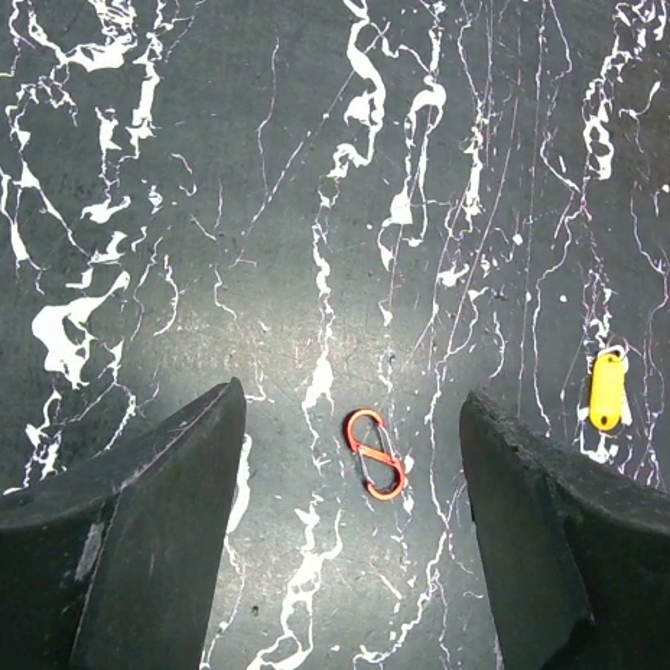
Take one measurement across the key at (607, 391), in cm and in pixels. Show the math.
Physical size ≈ 5.3 cm
Opposite edges: (605, 431), (610, 349)
Size in the image = √((610 - 605)² + (431 - 349)²) = 82 px
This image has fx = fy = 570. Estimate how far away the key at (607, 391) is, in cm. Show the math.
Depth = focal length × physical size / size in the image = 570 × 5.3 / 82 = 36.8 cm
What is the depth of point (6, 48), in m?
0.262
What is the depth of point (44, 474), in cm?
25.3
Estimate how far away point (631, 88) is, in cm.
39.6
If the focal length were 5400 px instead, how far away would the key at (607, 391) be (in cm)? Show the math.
Depth = focal length × physical size / size in the image = 5400 × 5.3 / 82 = 349.0 cm
